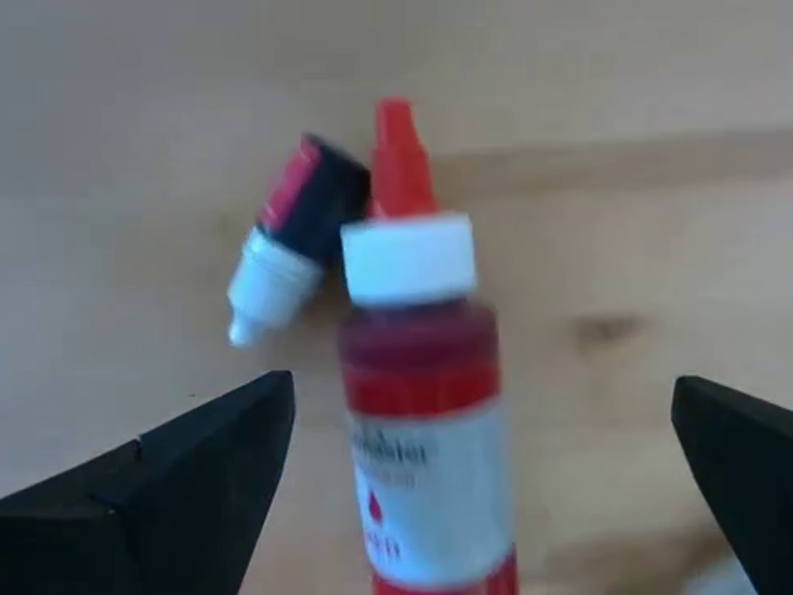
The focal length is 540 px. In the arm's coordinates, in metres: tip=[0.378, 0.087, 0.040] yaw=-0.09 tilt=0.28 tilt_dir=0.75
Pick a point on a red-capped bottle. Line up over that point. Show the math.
Red-capped bottle: pixel (420, 337)
Spot straight below the gripper: (487, 395)
Error right in the image ≈ -0.014 m
Error up in the image ≈ 0.013 m
Image right, in the arm's axes = (cos(yaw), sin(yaw)) = (cos(-0.09), sin(-0.09)) = (0.996, -0.090)
Image up, in the arm's axes = (-sin(yaw), cos(yaw)) = (0.090, 0.996)
Move = error right × image right + error up × image up = -0.014 × (0.996, -0.090) + 0.013 × (0.090, 0.996) = (-0.013, 0.014) m
Target = tip + move = (0.378, 0.087) + (-0.013, 0.014) = (0.365, 0.101) m
Length of the move = √((-0.013)² + 0.014²) = 0.019 m
Already lined up (within 0.02 m)? 0.019 < 0.02, so yes
